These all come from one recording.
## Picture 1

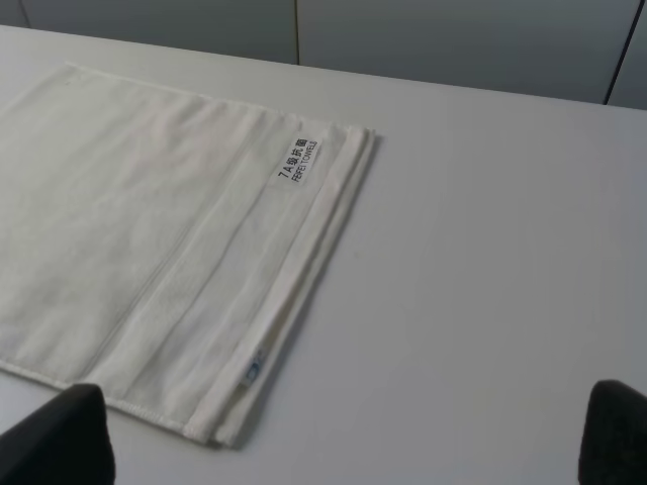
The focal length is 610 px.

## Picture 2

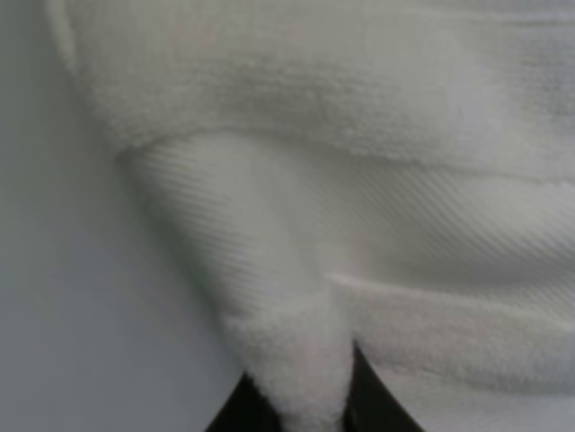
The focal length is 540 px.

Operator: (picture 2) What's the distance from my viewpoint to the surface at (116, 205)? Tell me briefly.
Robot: That's 11.5 cm.
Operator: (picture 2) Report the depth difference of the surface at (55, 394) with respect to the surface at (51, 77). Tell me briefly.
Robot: It's 2.1 cm farther away.
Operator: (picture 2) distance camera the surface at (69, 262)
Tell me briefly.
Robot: That's 11.9 cm.
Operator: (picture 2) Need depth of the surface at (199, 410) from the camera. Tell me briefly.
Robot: Somewhere near 12.8 cm.
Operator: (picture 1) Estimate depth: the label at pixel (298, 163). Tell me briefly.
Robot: Roughly 57.6 cm.
